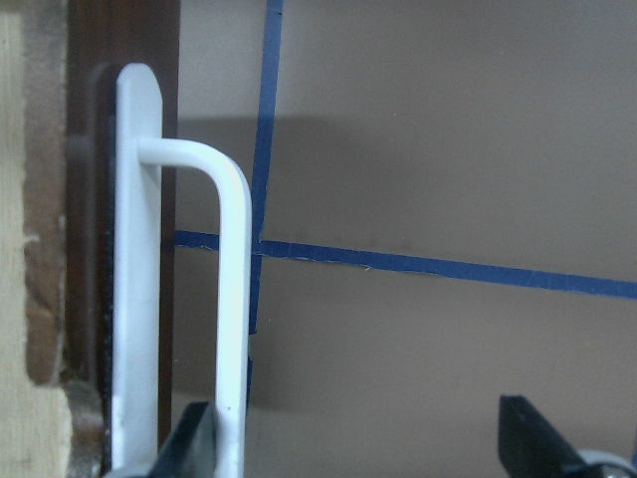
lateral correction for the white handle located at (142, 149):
Left.
